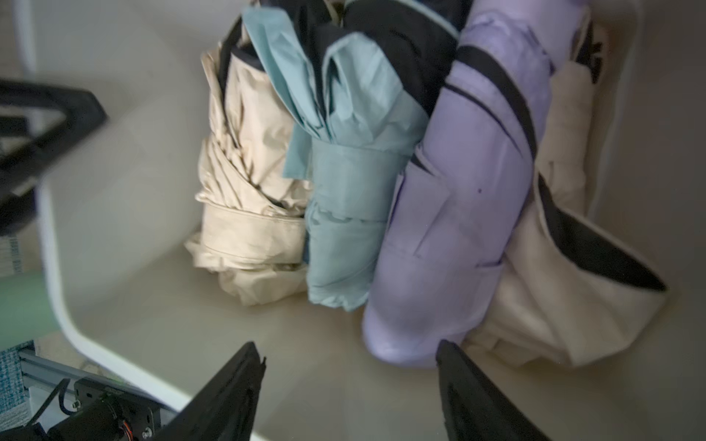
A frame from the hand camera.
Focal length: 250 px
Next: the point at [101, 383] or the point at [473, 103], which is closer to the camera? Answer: the point at [473, 103]
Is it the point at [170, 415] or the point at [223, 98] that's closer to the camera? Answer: the point at [223, 98]
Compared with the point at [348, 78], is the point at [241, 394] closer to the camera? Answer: yes
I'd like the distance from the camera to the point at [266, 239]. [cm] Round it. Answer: 17 centimetres
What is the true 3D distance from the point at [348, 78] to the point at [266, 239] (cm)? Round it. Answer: 11 centimetres
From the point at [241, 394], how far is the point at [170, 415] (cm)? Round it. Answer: 41 centimetres
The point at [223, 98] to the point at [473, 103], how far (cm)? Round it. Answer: 15 centimetres
